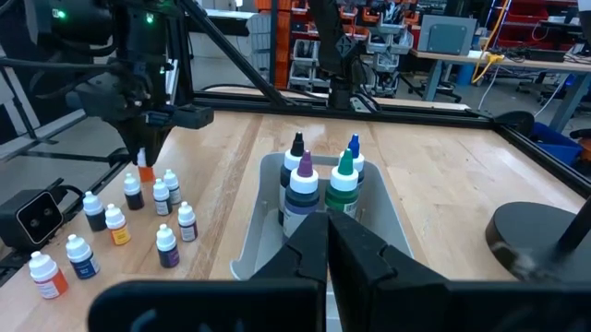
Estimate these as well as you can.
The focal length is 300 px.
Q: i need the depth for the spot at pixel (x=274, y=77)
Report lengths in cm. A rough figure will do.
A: Roughly 252 centimeters.
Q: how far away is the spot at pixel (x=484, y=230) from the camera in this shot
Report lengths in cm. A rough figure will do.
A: That's 39 centimeters.
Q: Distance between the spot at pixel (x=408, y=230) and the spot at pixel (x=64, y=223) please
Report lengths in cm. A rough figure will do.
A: Somewhere around 41 centimeters.
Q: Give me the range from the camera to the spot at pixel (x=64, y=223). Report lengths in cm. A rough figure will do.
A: Roughly 34 centimeters.
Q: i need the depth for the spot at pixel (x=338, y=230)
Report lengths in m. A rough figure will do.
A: Approximately 0.09 meters.
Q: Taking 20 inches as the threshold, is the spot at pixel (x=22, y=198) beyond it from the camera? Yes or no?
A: no
